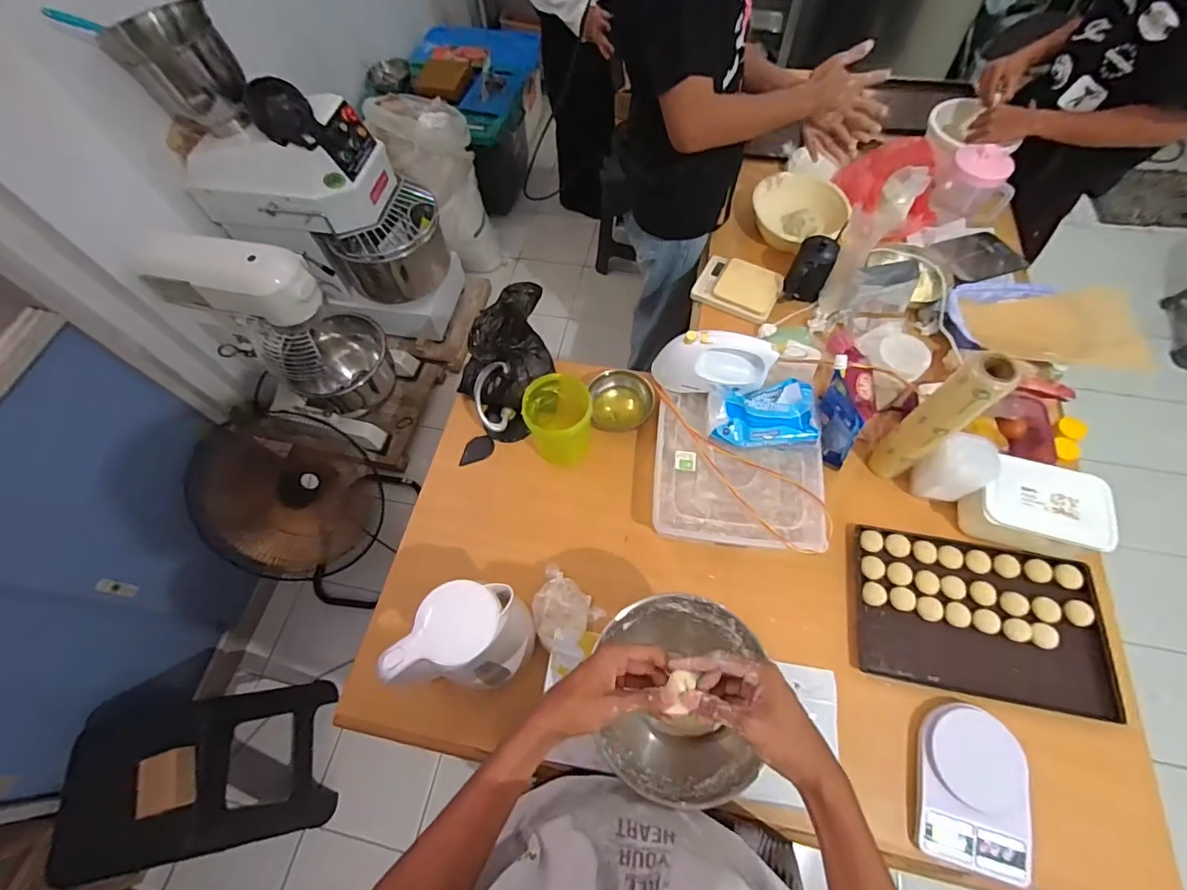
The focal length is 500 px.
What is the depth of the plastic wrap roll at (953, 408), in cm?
79.2
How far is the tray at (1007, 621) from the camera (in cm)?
79.4
